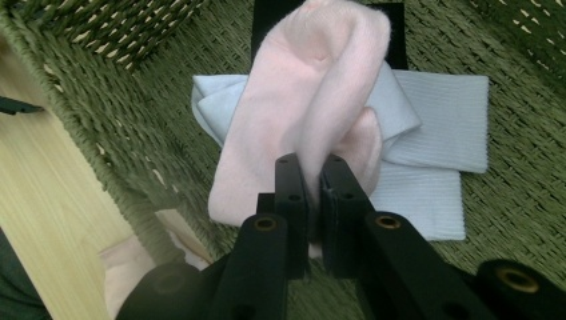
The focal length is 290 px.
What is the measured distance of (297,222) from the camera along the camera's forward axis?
0.079 m

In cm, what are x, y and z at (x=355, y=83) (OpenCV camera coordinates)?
(2.4, -2.5, 9.5)

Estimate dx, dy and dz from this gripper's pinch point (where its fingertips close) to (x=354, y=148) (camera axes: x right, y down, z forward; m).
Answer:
(0.023, -0.011, 0.017)

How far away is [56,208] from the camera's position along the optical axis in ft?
0.923

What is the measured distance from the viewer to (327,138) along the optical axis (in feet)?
0.337

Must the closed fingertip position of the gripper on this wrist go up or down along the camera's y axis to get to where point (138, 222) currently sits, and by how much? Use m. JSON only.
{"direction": "down", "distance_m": 0.022}

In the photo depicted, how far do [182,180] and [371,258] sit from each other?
16.5cm

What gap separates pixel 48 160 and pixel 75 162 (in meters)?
0.032

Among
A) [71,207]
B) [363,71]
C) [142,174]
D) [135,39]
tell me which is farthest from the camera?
[71,207]

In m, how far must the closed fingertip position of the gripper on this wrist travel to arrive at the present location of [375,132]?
0.040

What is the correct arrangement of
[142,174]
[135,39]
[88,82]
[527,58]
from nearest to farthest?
[142,174] → [88,82] → [527,58] → [135,39]

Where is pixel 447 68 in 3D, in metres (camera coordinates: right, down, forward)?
(0.124, -0.068, 0.216)

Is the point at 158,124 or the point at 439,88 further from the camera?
the point at 158,124

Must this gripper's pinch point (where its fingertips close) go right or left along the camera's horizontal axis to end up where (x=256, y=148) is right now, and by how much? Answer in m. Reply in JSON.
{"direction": "left", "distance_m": 0.022}

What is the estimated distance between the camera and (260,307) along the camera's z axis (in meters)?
0.048

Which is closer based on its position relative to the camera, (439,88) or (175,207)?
(175,207)

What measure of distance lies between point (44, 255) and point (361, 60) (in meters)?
0.341

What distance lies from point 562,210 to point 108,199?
14.22 inches

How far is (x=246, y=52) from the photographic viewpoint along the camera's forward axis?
0.810ft

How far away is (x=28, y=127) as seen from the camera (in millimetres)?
294

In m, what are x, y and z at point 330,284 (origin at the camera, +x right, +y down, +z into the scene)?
(0.036, 0.094, 0.217)

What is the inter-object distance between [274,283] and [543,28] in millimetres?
244

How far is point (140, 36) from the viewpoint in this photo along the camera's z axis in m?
0.238

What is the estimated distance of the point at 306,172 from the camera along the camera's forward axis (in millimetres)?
107

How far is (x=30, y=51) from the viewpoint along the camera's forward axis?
15.4cm

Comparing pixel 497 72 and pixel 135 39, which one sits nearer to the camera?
pixel 497 72

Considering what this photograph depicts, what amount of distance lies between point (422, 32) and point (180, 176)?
0.211 metres
